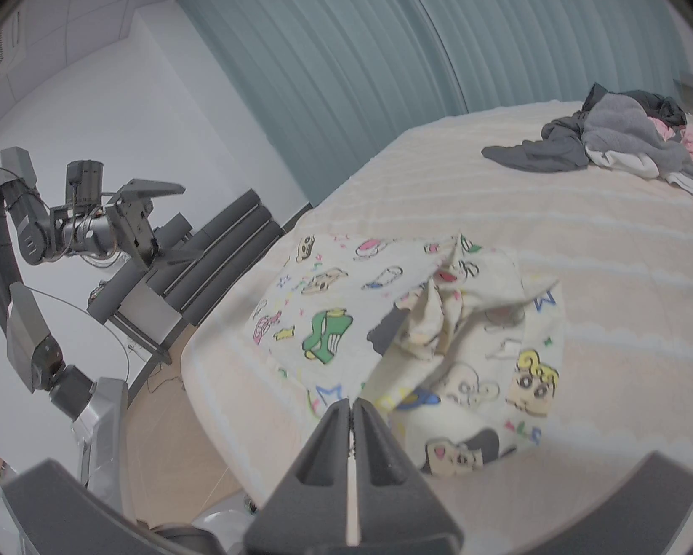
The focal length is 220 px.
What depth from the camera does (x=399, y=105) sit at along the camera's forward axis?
1.23 m

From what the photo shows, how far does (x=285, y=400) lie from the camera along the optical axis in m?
0.18

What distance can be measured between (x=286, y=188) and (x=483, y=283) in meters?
2.28

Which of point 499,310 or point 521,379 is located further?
point 499,310

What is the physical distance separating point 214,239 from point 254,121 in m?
1.18

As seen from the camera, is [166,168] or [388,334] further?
[166,168]

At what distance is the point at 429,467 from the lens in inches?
3.52

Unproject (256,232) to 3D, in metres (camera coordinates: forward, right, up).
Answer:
(1.922, -0.833, 0.419)

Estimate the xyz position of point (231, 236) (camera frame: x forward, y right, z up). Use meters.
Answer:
(1.730, -0.988, 0.358)

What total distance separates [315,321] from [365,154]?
1.84 meters

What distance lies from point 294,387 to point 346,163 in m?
1.96

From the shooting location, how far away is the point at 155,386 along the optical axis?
1.31 metres

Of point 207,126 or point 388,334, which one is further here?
point 207,126

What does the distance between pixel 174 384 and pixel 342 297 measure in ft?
5.87

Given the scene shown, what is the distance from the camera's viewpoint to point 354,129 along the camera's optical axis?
1.52 m

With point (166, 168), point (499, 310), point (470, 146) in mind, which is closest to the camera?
point (499, 310)

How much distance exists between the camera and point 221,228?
1648 mm

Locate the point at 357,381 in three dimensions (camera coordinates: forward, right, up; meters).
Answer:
(0.100, 0.006, -0.051)

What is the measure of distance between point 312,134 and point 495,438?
211.3cm

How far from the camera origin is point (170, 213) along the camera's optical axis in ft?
4.78

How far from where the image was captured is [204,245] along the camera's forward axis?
60.68 inches

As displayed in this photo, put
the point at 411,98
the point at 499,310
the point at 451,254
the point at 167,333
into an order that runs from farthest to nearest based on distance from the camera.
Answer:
the point at 167,333
the point at 411,98
the point at 451,254
the point at 499,310

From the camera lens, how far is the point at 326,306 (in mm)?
166
